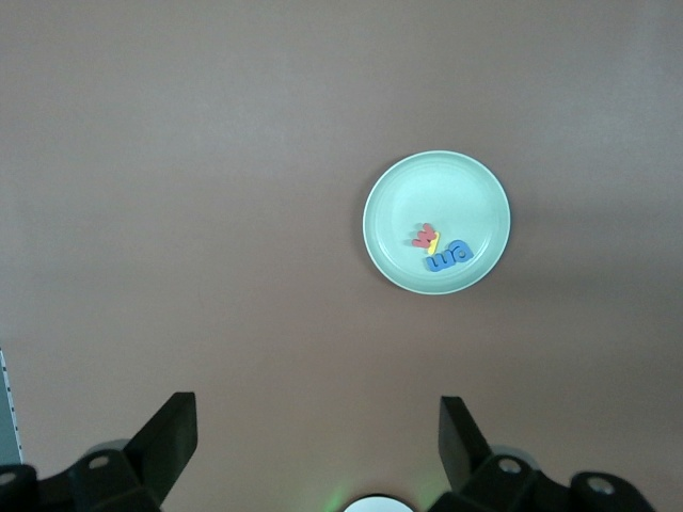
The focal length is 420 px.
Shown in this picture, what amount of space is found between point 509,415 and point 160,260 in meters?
0.60

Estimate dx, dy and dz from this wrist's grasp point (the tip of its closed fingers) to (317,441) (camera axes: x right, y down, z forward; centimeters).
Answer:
(-3.5, 24.1, 52.8)

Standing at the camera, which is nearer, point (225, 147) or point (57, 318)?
point (225, 147)

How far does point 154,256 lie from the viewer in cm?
63.8

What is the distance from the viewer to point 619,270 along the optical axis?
586 millimetres

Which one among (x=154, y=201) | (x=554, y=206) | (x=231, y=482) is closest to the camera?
(x=554, y=206)

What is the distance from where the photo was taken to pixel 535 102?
544 mm

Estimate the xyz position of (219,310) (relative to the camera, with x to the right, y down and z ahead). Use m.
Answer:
(-0.198, 0.080, 0.651)

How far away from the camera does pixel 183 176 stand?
606 mm

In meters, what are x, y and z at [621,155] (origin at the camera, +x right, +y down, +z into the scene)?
(0.371, -0.141, 0.550)

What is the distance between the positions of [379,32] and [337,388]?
0.53 meters

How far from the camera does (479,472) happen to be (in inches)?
4.14

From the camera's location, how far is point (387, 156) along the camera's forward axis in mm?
576

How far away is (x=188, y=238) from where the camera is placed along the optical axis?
62.7 centimetres

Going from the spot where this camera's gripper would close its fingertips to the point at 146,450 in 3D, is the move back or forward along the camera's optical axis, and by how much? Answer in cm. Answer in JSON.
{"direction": "back", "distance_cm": 5.0}

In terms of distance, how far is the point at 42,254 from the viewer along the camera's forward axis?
2.143 feet

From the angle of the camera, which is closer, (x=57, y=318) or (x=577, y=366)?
(x=577, y=366)

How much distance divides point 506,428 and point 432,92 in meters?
0.53

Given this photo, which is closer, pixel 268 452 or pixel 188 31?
pixel 188 31

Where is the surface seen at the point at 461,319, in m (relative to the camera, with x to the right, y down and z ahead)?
(0.176, 0.089, 0.622)

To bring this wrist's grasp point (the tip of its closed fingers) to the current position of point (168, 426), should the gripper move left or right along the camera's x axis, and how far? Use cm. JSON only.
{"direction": "left", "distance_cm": 4.4}

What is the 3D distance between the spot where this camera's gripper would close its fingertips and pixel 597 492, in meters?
0.10

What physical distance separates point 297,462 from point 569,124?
2.195 feet

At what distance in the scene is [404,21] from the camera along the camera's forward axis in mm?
534

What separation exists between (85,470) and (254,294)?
1.786 ft

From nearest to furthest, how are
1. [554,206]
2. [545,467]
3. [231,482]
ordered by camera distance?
[554,206] → [545,467] → [231,482]

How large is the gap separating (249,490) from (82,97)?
2.257 ft
